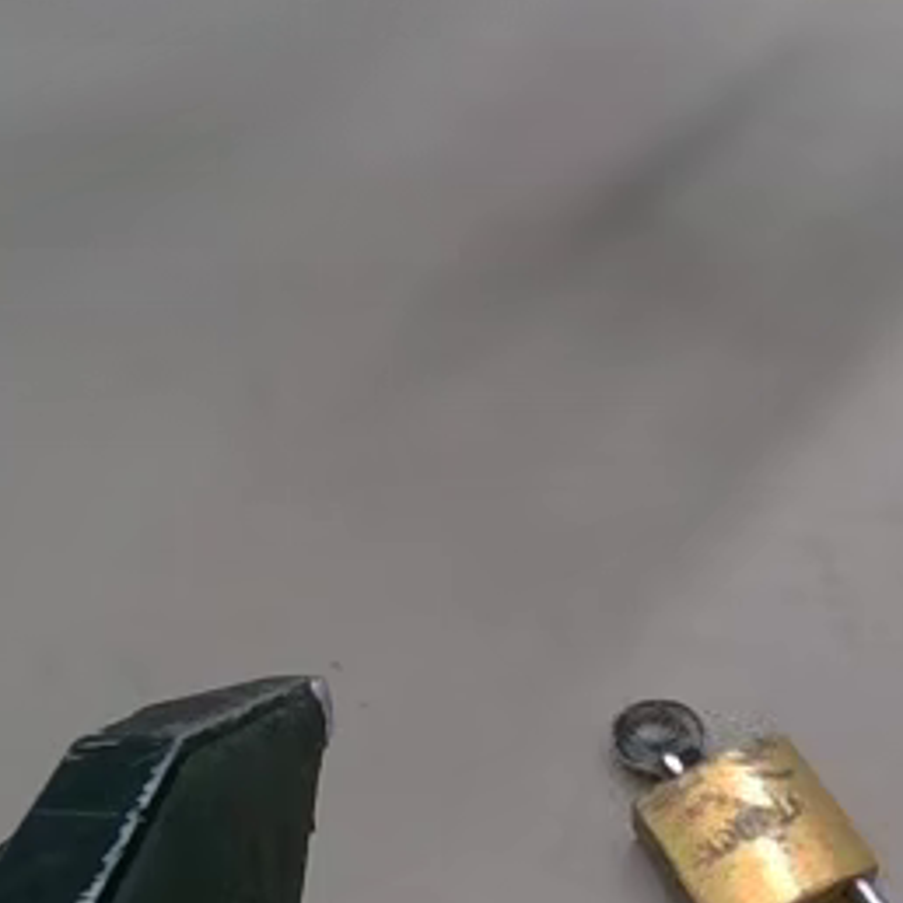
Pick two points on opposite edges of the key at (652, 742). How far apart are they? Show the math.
Physical size: about 1.1 cm
Edge pixels: (614, 742), (705, 742)
Size in pixels = 705 - 614 = 91 px
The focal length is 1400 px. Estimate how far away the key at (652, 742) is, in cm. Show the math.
Depth = focal length * physical size / size in pixels = 1400 * 1.1 / 91 = 16.9 cm
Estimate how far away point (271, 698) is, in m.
0.10
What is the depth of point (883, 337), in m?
0.23
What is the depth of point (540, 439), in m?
0.21
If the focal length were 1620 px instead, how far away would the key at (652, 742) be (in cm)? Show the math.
Depth = focal length * physical size / size in pixels = 1620 * 1.1 / 91 = 19.6 cm
